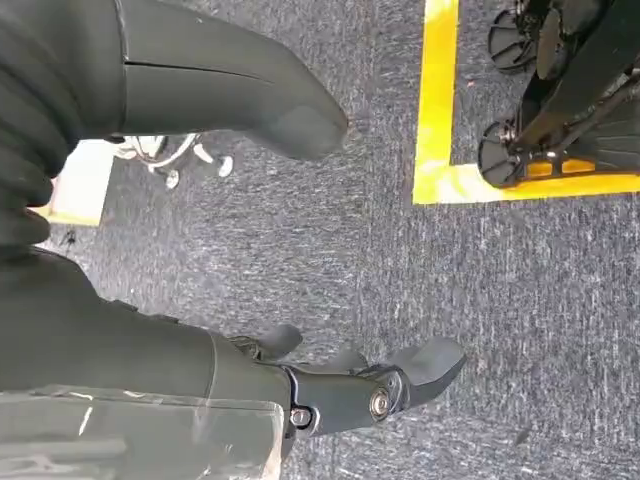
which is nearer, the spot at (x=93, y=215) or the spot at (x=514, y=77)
That would be the spot at (x=514, y=77).

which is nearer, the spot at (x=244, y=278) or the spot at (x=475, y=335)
That would be the spot at (x=475, y=335).

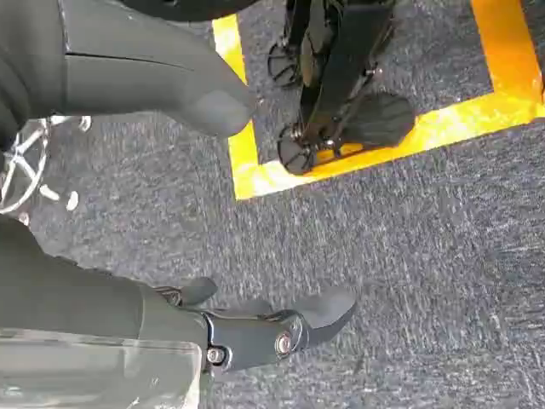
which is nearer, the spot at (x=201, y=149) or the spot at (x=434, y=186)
That would be the spot at (x=434, y=186).

